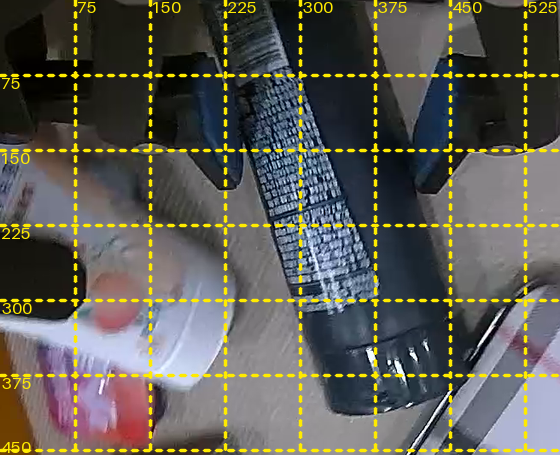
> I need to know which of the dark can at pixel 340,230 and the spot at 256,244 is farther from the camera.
the spot at 256,244
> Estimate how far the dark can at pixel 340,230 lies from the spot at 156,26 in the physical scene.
0.071 meters
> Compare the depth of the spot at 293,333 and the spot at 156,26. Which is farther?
the spot at 293,333
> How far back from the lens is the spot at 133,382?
0.185 meters
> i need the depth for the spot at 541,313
0.140 meters
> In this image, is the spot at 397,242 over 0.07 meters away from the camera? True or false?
true
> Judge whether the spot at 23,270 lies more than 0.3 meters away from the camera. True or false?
false
